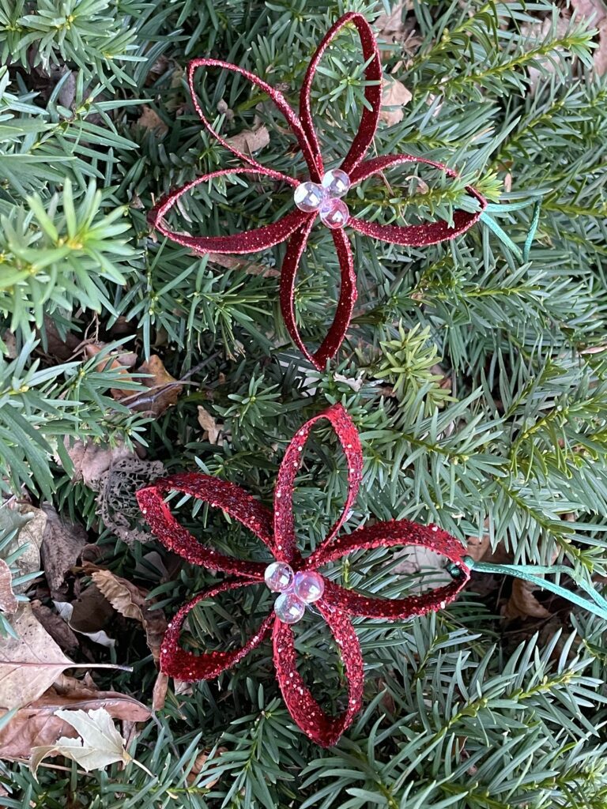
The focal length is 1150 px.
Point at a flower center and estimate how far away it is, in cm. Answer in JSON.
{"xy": [326, 198], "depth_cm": 37.1}
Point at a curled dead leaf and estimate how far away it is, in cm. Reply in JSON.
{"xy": [131, 605], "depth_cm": 39.5}
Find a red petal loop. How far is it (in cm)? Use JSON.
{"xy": [369, 92], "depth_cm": 37.8}
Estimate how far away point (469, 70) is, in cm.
41.0
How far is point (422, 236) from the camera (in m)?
0.389
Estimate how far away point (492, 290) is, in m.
0.412
